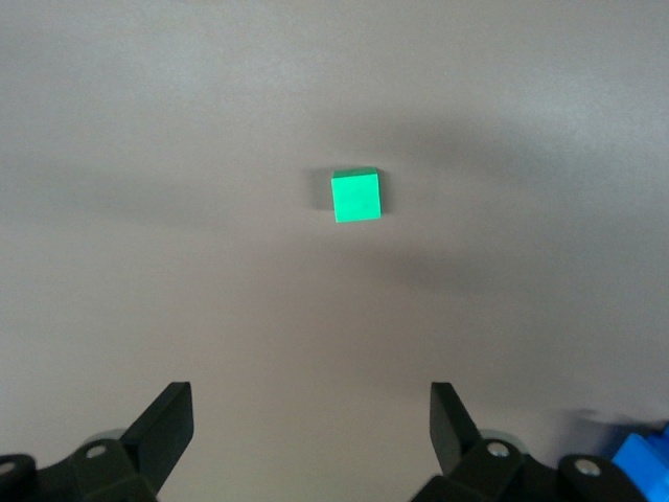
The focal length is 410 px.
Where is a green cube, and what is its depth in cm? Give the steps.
Location: (355, 197)
Endpoints: (333, 196), (379, 192)
Size in pixels = √((379 - 333)² + (196 - 192)²) = 46 px
Actual size ≈ 3.5 cm
Depth = focal length · actual size / size in pixels = 410 · 3.5 / 46 = 31.2 cm
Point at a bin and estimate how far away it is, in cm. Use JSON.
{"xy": [643, 461], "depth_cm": 37.0}
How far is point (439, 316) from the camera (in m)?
0.380
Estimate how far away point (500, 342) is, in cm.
38.6
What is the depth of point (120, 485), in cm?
8.4
